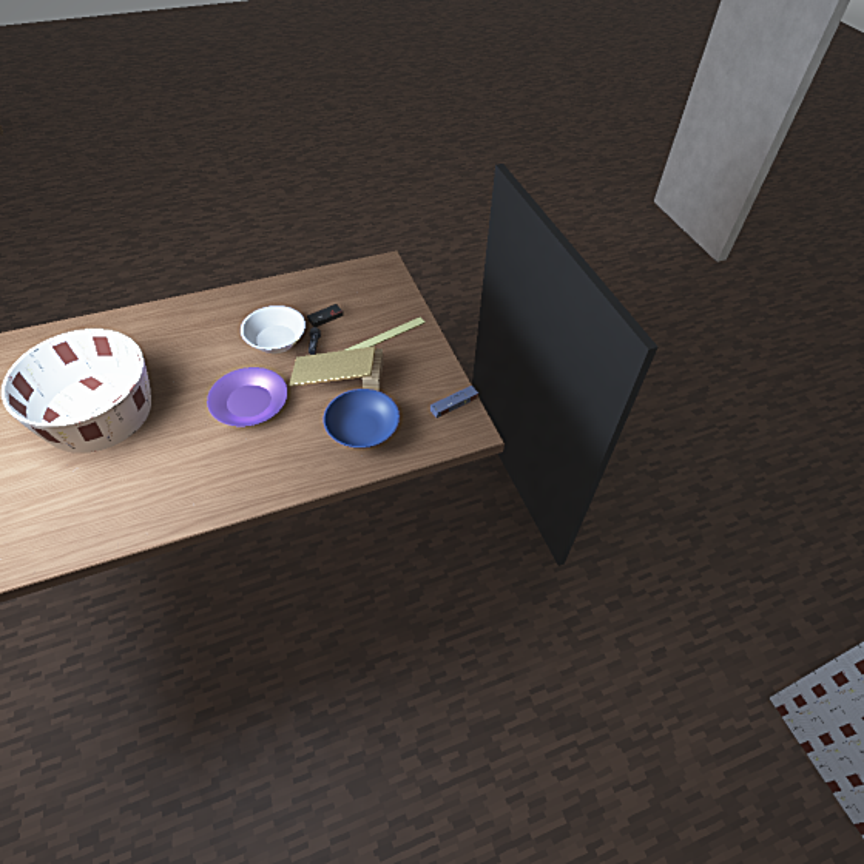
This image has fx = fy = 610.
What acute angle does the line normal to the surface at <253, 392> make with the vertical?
About 1°.
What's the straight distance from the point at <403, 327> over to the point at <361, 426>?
About 29.0 centimeters.
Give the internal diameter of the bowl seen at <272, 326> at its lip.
About 12.6 centimeters.
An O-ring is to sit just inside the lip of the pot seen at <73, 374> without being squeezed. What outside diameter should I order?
About 23.2 centimeters.
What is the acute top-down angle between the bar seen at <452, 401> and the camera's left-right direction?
About 33°.
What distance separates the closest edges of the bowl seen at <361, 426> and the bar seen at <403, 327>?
About 12.6 centimeters.
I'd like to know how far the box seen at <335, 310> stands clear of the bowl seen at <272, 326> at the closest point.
About 3.1 centimeters.
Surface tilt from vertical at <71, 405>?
About 90°.
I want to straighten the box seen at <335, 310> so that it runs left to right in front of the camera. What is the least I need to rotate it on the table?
About 35°.
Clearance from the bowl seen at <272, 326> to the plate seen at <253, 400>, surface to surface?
About 4.0 centimeters.
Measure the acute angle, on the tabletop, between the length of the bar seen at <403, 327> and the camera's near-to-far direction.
About 54°.
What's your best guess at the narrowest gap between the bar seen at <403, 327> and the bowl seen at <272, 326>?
About 9.0 centimeters.
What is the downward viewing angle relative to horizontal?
About 52°.
